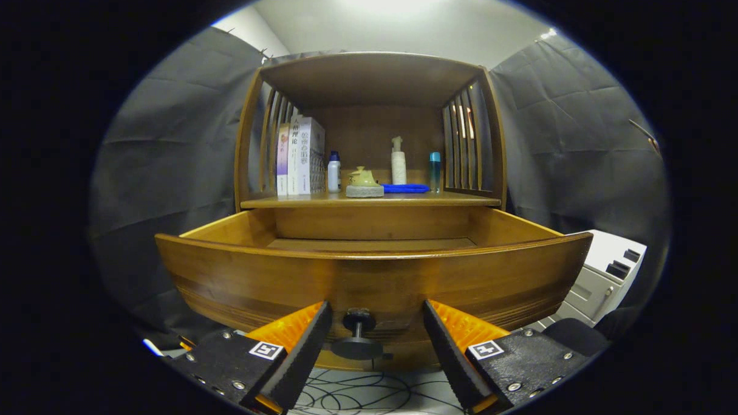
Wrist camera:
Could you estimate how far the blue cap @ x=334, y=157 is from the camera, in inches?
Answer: 22.3
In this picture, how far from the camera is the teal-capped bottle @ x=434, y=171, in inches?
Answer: 23.5
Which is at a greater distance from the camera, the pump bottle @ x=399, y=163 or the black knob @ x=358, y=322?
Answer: pump bottle
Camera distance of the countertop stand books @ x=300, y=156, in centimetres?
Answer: 50.8
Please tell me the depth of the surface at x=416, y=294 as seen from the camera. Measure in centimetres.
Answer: 13.2
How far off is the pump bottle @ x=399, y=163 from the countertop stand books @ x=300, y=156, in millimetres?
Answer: 293
